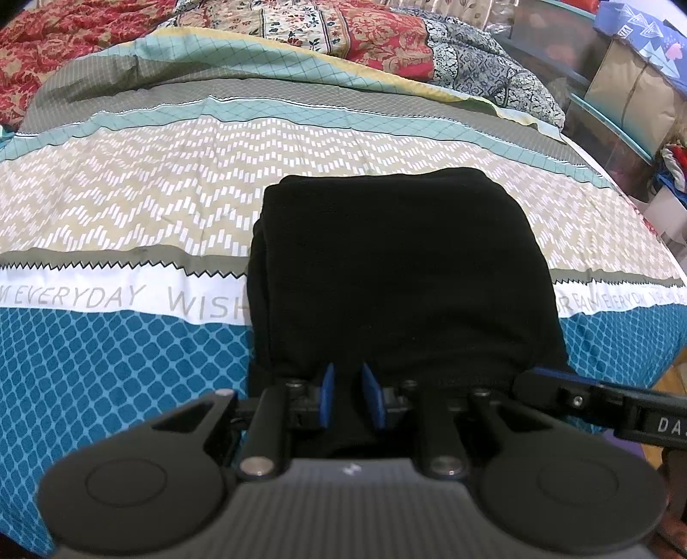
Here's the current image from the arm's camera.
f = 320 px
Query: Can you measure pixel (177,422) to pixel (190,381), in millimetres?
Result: Somewhere around 103 mm.
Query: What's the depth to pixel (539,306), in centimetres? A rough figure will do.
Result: Estimated at 18 cm.
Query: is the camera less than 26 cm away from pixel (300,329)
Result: yes
